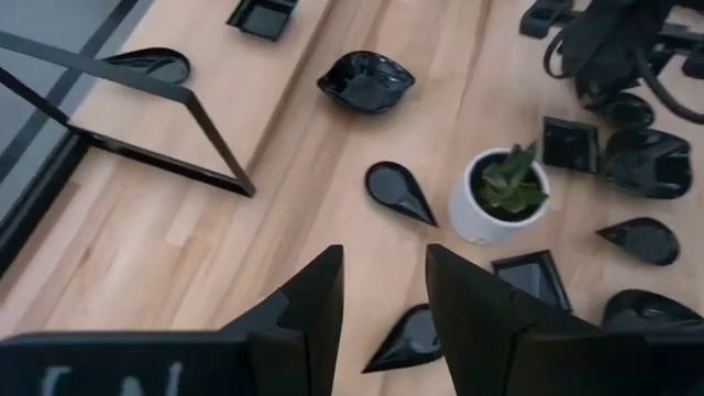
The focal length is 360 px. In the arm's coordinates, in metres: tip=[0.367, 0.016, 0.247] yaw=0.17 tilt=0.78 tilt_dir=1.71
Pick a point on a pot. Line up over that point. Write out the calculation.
Pot: pixel (477, 226)
Going straight down, the gripper lands at: (360, 333)
Offset right in the picture ≈ 0.107 m
Offset up in the picture ≈ 0.088 m
Picture right, in the arm's axes = (cos(yaw), sin(yaw)) = (cos(0.17), sin(0.17)) = (0.986, 0.169)
Picture up, in the arm's axes = (-sin(yaw), cos(yaw)) = (-0.169, 0.986)
Move = offset right × picture right + offset up × picture up = 0.107 × (0.986, 0.169) + 0.088 × (-0.169, 0.986) = (0.091, 0.105) m
Goal = tip + move = (0.367, 0.016) + (0.091, 0.105) = (0.458, 0.121) m
Length of the move = √(0.091² + 0.105²) = 0.139 m
Already lined up (within 0.02 m)? 0.139 ≥ 0.02, so no
